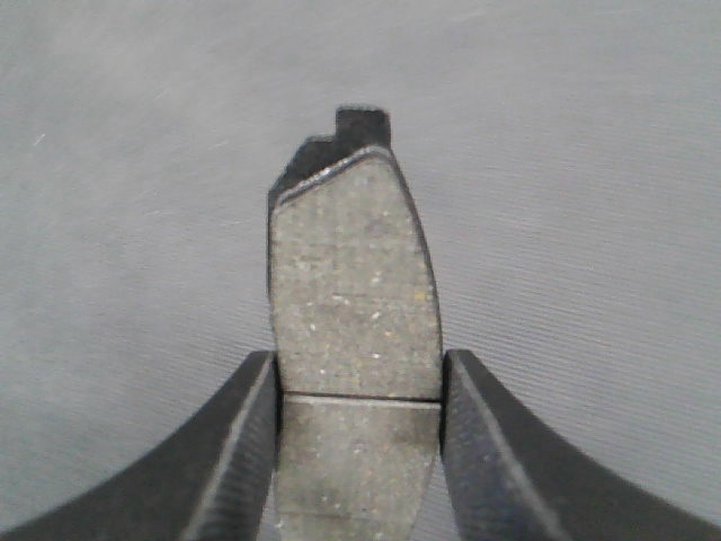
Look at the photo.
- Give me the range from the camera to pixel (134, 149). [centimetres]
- 29.1 centimetres
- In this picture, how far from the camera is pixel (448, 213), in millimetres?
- 258 millimetres
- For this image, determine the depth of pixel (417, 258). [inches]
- 4.2 inches
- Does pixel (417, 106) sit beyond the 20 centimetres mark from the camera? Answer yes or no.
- Yes
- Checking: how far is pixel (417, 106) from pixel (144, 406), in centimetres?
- 19.5 centimetres
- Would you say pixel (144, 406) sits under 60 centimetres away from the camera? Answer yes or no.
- Yes
